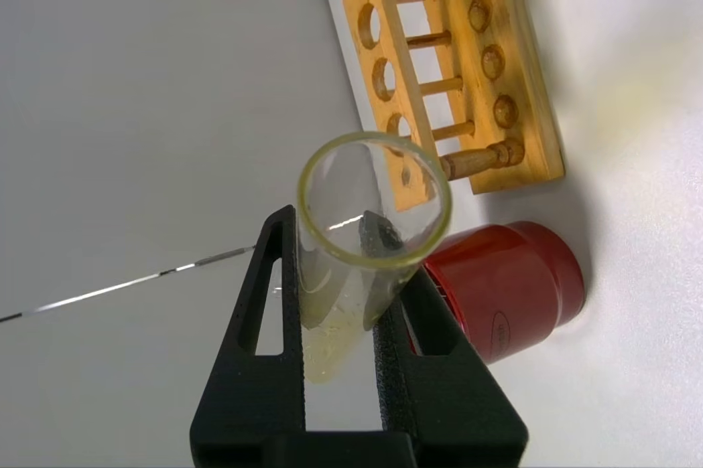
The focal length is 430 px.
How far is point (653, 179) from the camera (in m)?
0.200
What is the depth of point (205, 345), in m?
0.411
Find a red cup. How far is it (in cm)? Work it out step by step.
Location: (503, 268)
Edges: (479, 228), (545, 338)
Apparent span = √((545 − 479)² + (338 − 228)²) = 128 px
True span ≈ 7.2 cm
Depth = focal length × true span ÷ apparent span = 430 × 7.2 ÷ 128 = 24.2 cm
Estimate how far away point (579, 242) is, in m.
0.246
